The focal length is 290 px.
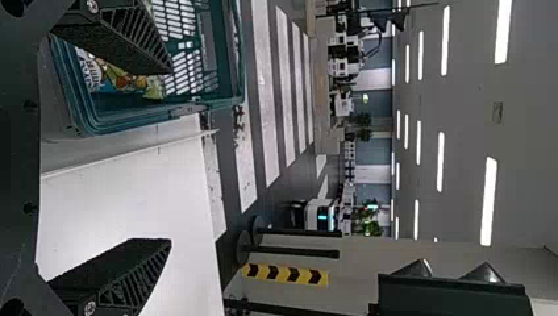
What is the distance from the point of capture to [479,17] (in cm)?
391.4

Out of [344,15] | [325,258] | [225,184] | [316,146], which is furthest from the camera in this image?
[344,15]

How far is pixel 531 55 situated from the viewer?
277.1cm

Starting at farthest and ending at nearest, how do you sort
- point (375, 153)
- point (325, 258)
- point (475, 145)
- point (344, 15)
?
point (375, 153), point (344, 15), point (475, 145), point (325, 258)

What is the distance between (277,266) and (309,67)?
4.637 meters

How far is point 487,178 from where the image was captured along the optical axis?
367.0 centimetres

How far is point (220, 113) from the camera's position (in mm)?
2276

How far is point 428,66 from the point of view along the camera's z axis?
684.4cm

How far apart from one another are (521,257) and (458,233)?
2521mm

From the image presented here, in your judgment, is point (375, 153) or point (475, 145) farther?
point (375, 153)

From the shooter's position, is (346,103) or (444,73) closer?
(444,73)

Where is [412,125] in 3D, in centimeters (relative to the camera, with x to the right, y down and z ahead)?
(413.9, -96.1, 882.9)

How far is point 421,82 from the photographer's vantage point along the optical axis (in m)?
7.489

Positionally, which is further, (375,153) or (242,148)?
(375,153)

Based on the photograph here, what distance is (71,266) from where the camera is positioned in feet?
1.131

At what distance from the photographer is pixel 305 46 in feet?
18.717

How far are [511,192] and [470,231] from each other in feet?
4.518

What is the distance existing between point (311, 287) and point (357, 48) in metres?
8.191

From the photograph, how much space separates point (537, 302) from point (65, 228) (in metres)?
2.782

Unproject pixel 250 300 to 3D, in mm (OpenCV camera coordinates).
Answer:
(-263, 1336, 2629)

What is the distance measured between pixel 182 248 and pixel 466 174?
4982 millimetres

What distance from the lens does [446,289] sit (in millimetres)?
1514

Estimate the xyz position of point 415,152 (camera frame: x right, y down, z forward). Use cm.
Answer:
(399.6, -13.5, 836.0)
